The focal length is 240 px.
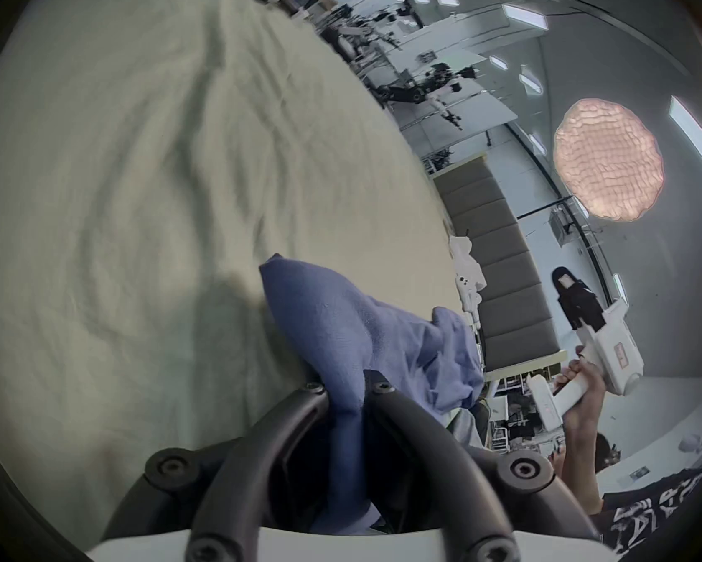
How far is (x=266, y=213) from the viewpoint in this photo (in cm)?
15.2

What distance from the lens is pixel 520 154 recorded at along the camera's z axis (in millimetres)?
5507

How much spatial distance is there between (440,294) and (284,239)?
44.3 centimetres

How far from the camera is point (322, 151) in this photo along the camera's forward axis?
253 mm

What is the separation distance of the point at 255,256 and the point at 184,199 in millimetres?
54

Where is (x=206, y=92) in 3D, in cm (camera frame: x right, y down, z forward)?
(-11.3, -14.4, 12.1)

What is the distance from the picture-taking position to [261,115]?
6.80 inches

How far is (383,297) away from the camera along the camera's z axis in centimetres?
26.7

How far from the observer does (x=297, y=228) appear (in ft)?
0.575

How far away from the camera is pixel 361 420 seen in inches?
3.29

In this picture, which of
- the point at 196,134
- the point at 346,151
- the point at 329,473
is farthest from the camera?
the point at 346,151

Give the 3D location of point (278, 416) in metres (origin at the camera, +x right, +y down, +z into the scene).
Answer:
(-0.025, 0.046, 0.070)

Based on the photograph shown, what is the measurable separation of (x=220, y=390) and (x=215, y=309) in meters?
0.040

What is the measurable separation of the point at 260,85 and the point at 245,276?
214 millimetres

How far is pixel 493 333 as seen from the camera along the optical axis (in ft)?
3.050

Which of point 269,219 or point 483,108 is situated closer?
point 269,219

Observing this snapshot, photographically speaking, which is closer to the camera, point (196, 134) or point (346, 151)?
point (196, 134)

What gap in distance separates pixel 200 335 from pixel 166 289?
26 mm

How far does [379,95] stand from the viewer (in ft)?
6.903

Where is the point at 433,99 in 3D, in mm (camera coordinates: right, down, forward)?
(918, -2002, 2006)

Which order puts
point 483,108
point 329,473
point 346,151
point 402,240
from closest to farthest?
point 329,473, point 346,151, point 402,240, point 483,108

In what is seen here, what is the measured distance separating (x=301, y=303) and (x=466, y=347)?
1.104ft

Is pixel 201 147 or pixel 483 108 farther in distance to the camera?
pixel 483 108
